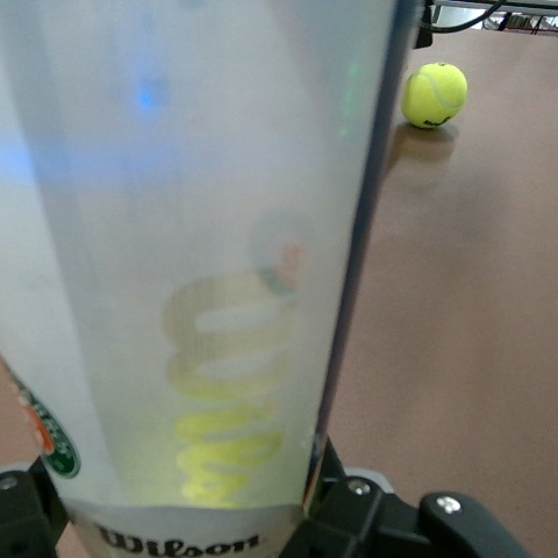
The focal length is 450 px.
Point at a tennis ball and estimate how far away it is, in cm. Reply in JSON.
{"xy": [434, 98], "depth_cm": 46.2}
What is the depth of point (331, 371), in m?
0.117
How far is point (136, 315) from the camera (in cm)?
7.0
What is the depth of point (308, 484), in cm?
10.8
